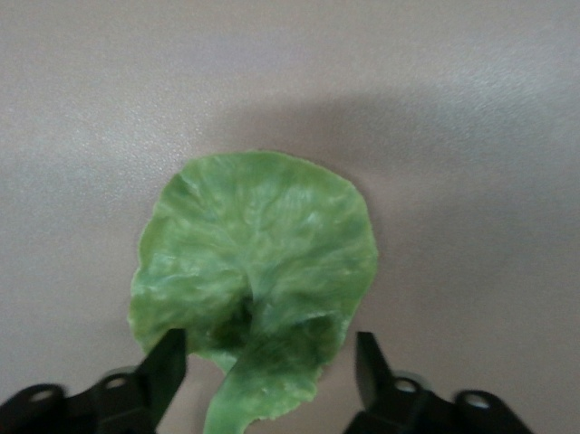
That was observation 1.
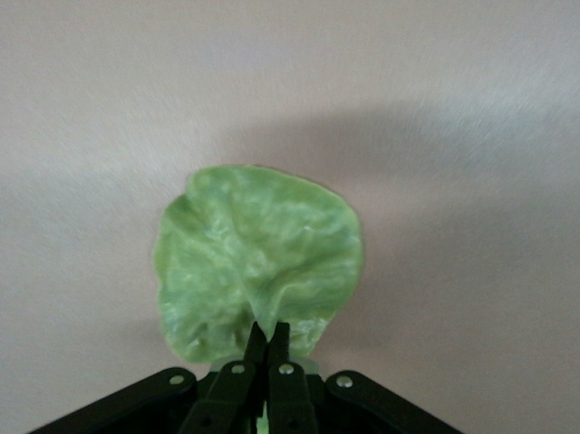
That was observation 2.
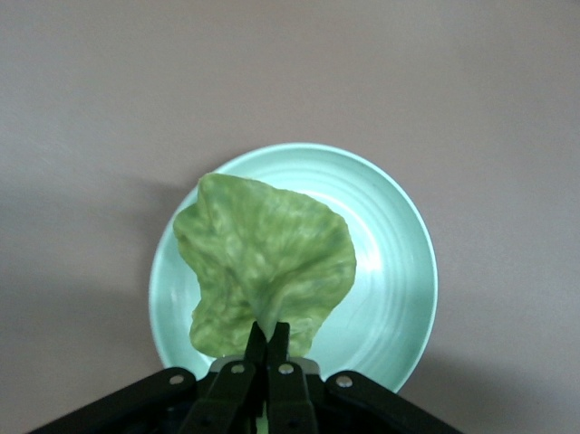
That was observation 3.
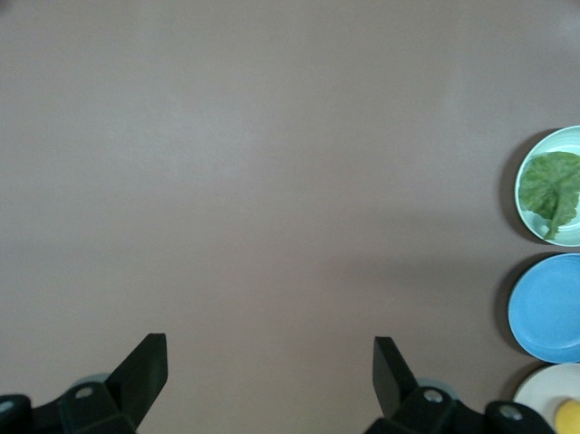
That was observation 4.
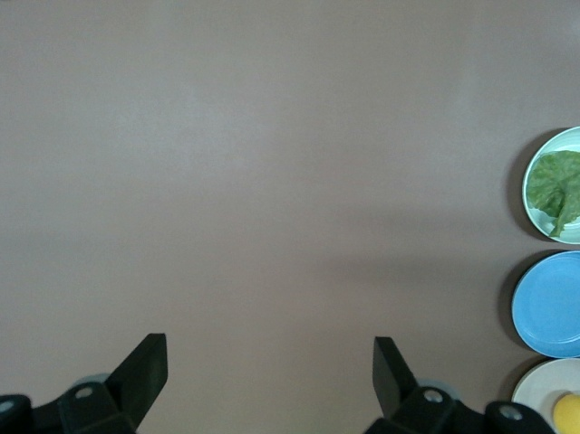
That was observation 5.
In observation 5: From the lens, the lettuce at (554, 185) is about 0.600 metres away.
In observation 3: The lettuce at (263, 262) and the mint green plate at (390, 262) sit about 0.143 metres from each other.
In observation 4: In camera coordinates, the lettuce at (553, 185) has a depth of 0.589 metres.
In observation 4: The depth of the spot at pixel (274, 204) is 0.610 metres.
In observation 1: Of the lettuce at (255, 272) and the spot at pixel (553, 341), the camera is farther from the spot at pixel (553, 341).
